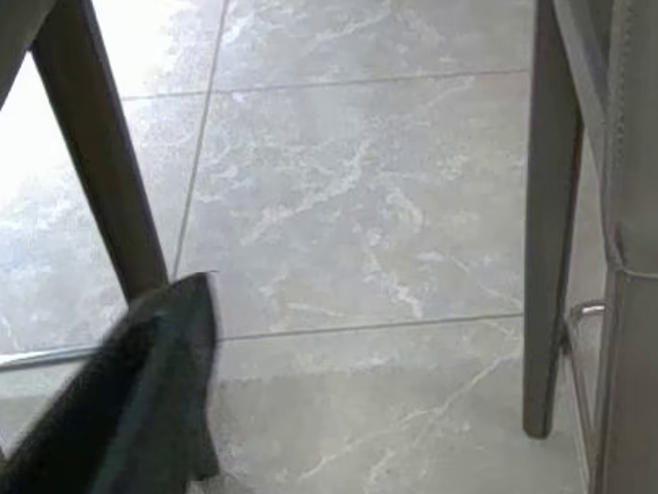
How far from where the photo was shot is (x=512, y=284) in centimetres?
117.4

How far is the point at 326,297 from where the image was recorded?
3.900ft

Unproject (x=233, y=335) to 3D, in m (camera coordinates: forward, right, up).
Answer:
(1.164, -0.100, -0.098)

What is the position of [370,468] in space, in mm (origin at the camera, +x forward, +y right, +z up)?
(980, 41, -210)

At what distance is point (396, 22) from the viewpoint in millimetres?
1723

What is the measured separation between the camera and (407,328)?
1.132 meters

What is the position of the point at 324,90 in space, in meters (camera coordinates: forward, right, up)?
(1.562, 0.000, 0.226)

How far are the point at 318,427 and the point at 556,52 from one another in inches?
18.27

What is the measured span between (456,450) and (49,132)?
2.763ft

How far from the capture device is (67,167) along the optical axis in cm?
147.5

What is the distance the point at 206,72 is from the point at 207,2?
248 millimetres

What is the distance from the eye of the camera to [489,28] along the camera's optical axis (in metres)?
1.676

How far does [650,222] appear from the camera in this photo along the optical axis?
0.364 m

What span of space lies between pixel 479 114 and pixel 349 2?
42.6 centimetres

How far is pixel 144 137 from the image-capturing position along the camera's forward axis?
1520 mm

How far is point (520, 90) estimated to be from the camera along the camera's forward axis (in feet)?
4.962
